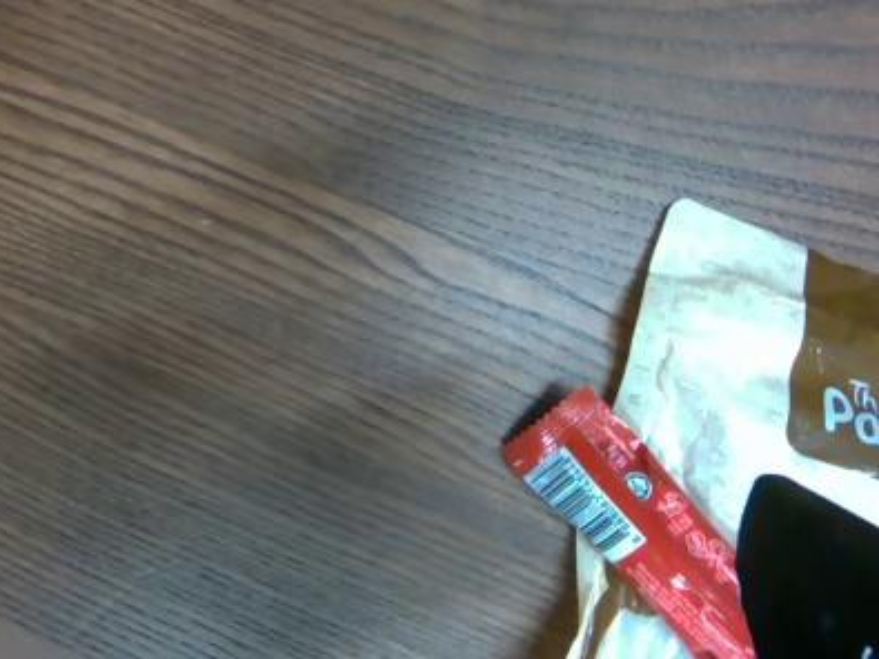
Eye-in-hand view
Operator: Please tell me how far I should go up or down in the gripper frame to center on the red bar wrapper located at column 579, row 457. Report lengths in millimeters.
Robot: 69 mm down
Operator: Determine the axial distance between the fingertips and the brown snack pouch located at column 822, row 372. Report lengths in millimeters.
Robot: ~99 mm
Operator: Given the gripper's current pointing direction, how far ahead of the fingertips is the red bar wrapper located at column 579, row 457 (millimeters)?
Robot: ~90 mm
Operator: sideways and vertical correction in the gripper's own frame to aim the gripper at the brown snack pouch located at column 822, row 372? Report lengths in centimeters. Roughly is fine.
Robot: 14 cm to the right / 5 cm down
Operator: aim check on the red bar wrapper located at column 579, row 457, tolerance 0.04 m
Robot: no
